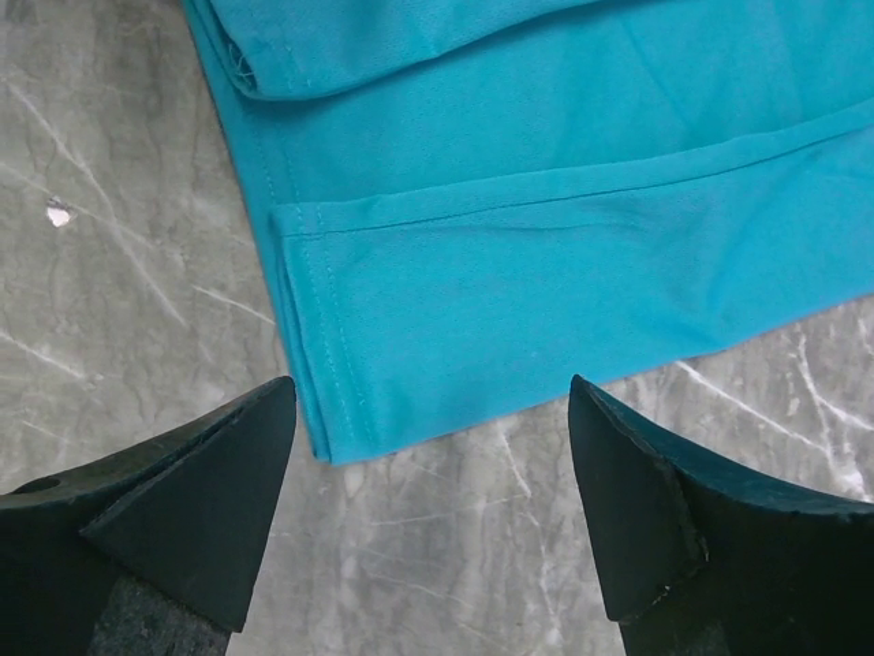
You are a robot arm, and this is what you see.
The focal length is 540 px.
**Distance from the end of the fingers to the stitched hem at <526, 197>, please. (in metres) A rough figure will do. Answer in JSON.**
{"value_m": 0.10}

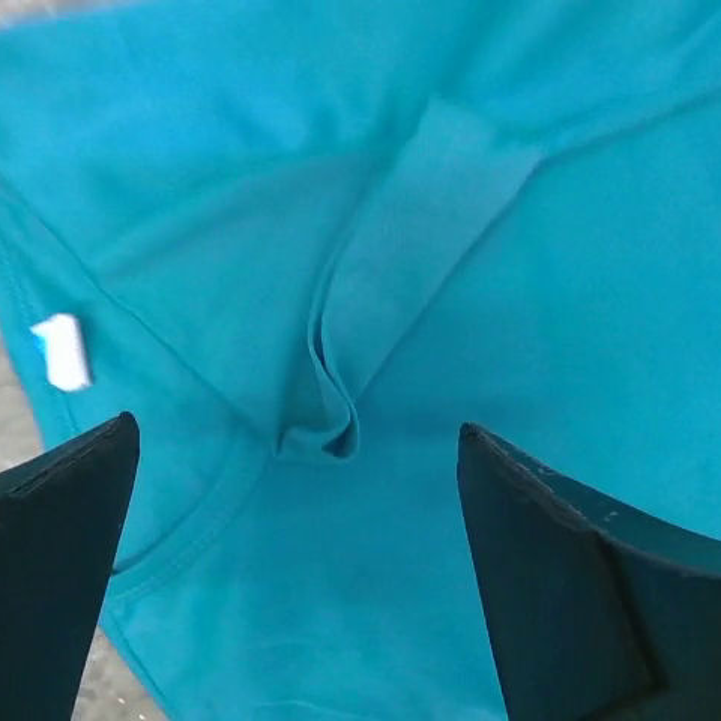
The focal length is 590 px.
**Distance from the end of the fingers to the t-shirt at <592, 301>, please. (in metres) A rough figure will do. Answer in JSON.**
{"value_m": 0.15}

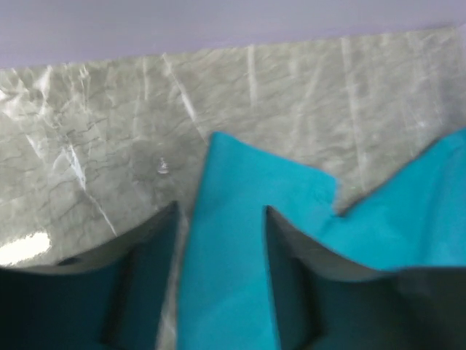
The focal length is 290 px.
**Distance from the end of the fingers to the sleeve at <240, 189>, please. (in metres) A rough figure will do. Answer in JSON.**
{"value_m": 0.11}

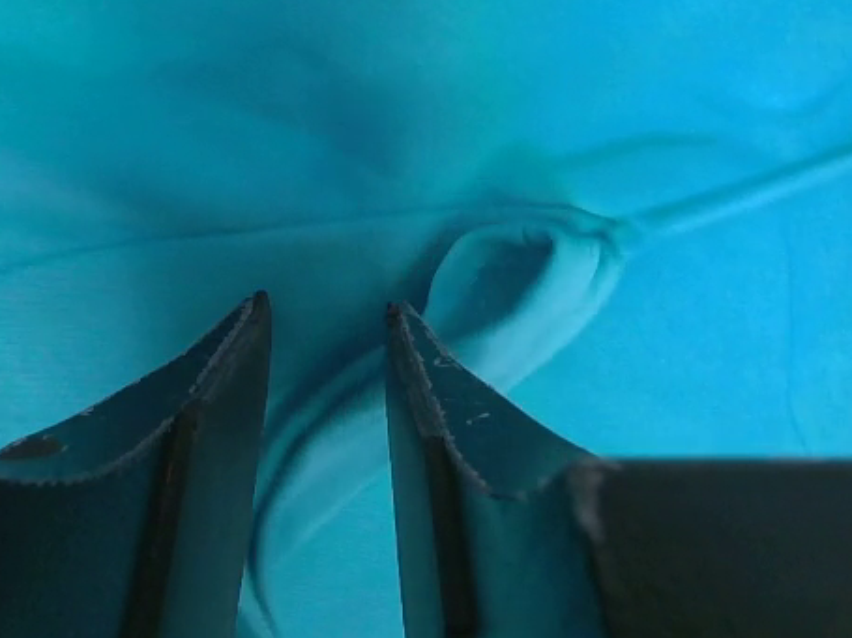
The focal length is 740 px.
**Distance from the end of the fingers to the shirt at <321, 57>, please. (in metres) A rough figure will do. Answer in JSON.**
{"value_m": 0.05}

